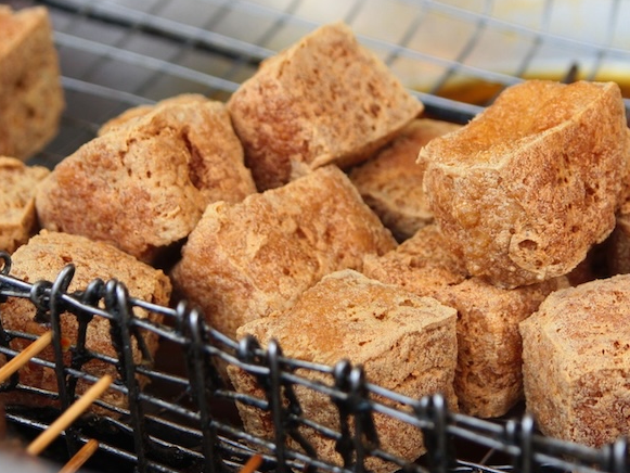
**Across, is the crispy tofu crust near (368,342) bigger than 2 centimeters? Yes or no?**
yes

